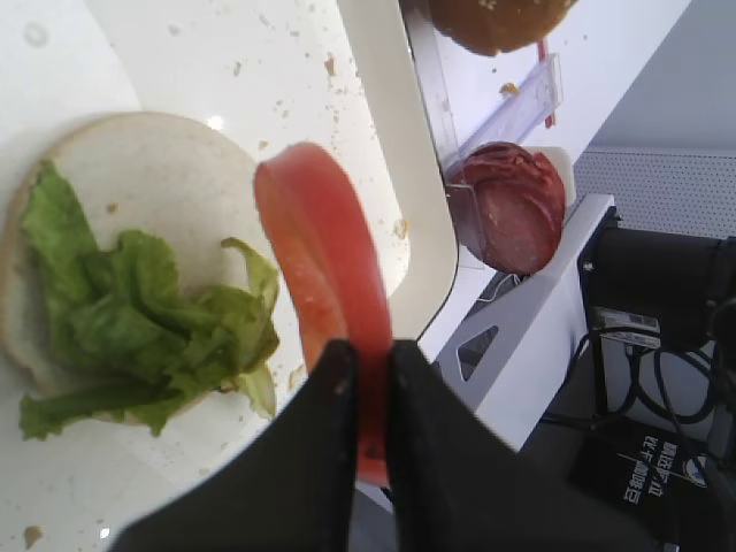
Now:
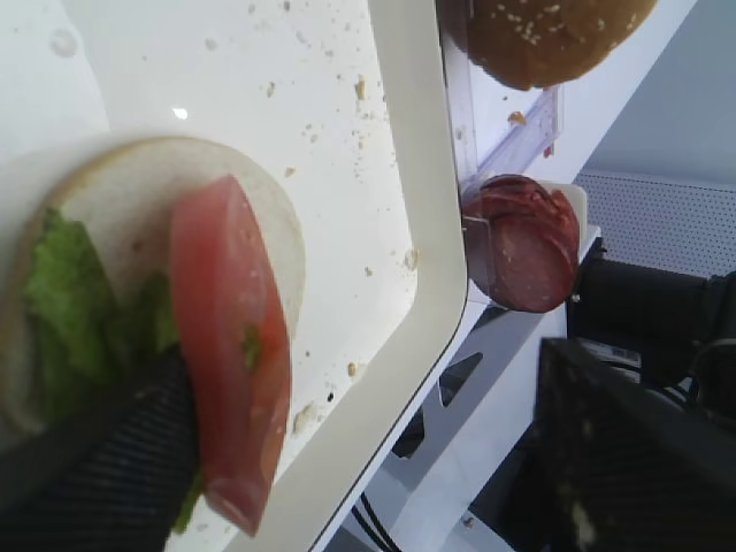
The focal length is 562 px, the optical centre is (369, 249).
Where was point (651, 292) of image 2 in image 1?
[664, 256]
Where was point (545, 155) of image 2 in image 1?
[547, 126]
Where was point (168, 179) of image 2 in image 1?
[136, 149]
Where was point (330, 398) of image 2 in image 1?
hidden
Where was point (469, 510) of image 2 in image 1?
hidden
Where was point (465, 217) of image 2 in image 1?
[449, 185]
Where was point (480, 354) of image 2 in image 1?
[495, 327]
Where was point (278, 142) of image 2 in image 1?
[249, 117]
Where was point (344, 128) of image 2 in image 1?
[317, 103]
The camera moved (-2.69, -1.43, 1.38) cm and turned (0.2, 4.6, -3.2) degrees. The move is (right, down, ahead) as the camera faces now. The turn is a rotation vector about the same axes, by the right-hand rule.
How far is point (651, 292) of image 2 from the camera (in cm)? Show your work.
In image 1: (664, 256)
Lens distortion: small
With the camera's turn undone = (664, 256) rotated by (-0.2, -4.6, 3.2) degrees = (608, 272)
Parallax in x = 608 - 651 = -43 px
Pixels from centre = 608 - 369 = 239 px
Depth = (focal length * move right - pixels from centre * move ahead) / parallax = (562 * (-2.69) - 239 * 1.38) / (-43) = (-1511.78 - 329.82) / (-43) = -1841.6 / (-43) = 42.8 cm
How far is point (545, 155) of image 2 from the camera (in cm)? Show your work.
In image 1: (547, 126)
Lens distortion: small
With the camera's turn undone = (547, 126) rotated by (-0.2, -4.6, 3.2) degrees = (505, 139)
Parallax in x = 505 - 545 = -40 px
Pixels from centre = 505 - 369 = 136 px
Depth = (focal length * move right - pixels from centre * move ahead) / parallax = (562 * (-2.69) - 136 * 1.38) / (-40) = (-1511.78 - 187.68) / (-40) = -1699.46 / (-40) = 42.5 cm
